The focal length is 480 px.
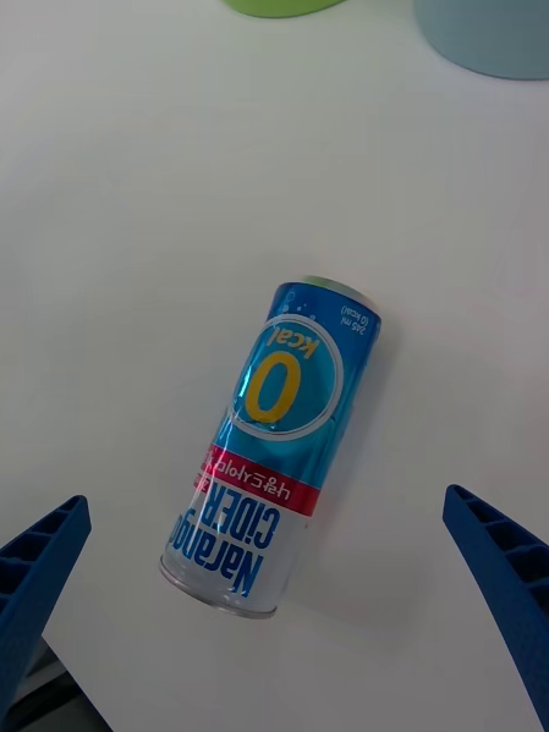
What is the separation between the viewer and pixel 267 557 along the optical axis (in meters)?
0.178

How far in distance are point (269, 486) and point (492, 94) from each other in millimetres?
242

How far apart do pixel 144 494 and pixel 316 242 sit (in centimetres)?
16.2

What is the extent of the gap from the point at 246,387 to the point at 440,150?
174 millimetres

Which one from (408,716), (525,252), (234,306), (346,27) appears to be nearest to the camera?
(408,716)

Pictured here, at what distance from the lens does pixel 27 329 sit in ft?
0.988

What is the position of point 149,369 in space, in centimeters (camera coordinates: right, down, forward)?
(-7.0, 0.2, 26.8)

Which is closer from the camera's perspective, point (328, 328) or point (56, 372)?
point (328, 328)

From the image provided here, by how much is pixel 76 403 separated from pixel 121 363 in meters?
0.035

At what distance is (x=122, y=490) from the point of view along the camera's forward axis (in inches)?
9.84

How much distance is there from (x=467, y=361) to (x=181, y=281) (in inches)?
6.34

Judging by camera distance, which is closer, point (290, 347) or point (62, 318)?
point (290, 347)

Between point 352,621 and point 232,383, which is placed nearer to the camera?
point 352,621

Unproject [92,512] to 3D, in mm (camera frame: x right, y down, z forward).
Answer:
(-96, 78, 251)

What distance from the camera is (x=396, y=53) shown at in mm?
288

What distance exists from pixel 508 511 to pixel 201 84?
0.318 m

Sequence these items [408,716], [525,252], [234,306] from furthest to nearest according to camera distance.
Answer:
[234,306] → [525,252] → [408,716]

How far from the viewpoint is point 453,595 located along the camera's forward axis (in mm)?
196

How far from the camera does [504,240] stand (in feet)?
0.775

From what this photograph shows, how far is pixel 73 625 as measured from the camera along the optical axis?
0.235 metres

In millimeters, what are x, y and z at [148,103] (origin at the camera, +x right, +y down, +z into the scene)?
(-88, -185, 334)

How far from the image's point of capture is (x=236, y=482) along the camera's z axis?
182 mm

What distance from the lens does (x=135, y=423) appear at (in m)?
0.260
